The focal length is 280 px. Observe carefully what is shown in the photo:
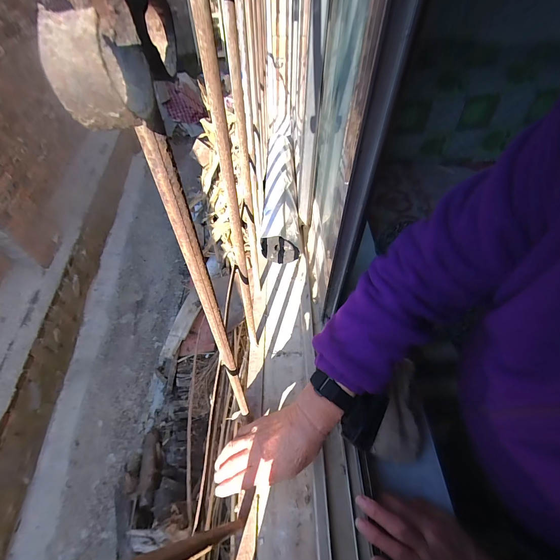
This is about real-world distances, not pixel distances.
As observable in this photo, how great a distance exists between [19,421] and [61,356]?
49.2 centimetres

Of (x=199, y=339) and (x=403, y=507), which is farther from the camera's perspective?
(x=199, y=339)

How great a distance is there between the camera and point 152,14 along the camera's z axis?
10.9cm

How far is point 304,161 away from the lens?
0.571 metres

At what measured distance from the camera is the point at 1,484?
57.33 inches

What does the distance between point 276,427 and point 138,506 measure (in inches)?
62.62

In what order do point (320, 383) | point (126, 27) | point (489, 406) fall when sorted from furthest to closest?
point (320, 383)
point (489, 406)
point (126, 27)

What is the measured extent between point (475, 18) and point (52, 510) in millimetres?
3128

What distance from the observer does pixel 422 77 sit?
46.92 inches

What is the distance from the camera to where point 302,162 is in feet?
1.884

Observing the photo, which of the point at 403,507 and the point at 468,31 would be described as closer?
the point at 403,507

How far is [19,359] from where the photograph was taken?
1728 millimetres

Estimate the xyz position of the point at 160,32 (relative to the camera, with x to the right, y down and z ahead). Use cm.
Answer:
(-4.8, -9.9, 11.4)

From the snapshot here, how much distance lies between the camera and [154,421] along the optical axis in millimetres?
1796

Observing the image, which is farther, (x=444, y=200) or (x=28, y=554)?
(x=28, y=554)

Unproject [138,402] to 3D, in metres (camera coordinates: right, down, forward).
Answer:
(-0.987, 0.857, 1.985)

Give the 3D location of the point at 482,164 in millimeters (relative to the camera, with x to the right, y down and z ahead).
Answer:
(1095, -622, 1537)

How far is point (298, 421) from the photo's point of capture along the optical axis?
1.137 feet

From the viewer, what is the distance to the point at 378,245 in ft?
2.119

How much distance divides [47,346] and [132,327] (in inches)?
21.59

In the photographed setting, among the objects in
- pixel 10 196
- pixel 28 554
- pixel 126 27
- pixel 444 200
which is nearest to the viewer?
pixel 126 27

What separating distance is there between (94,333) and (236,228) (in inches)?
98.81

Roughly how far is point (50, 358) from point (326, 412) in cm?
227.3
